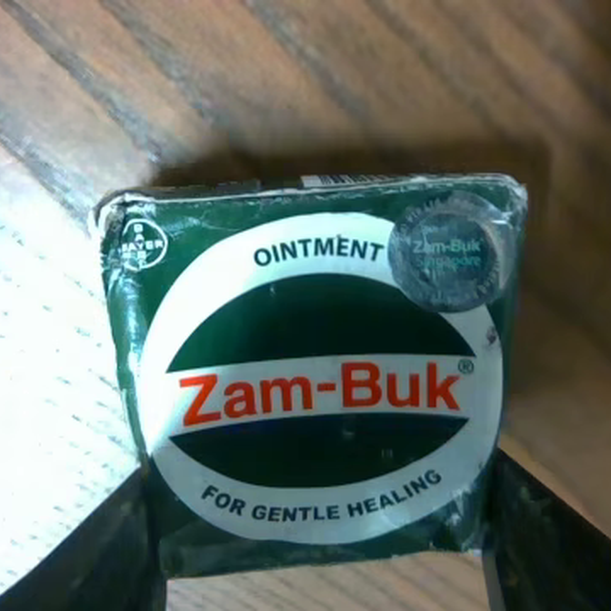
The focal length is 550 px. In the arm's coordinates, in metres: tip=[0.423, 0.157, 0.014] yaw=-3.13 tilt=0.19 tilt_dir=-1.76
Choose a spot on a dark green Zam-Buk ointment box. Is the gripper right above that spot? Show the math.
Dark green Zam-Buk ointment box: pixel (313, 296)
Where the gripper would land: (304, 505)
Error right in the picture ≈ 0.000 m
Error up in the picture ≈ 0.039 m
Picture right, in the arm's axes = (cos(yaw), sin(yaw)) = (cos(-3.13), sin(-3.13)) = (-1.000, -0.012)
Picture up, in the arm's axes = (-sin(yaw), cos(yaw)) = (0.012, -1.000)
Move = error right * picture right + error up * picture up = 0.000 * (-1.000, -0.012) + 0.039 * (0.012, -1.000) = (0.000, -0.039) m
Target = tip + move = (0.423, 0.157) + (0.000, -0.039) = (0.423, 0.118) m
Distance to move = sqrt(0.000^2 + (-0.039)^2) = 0.039 m
Lined up (within 0.02 m)? 0.039 >= 0.02, so no
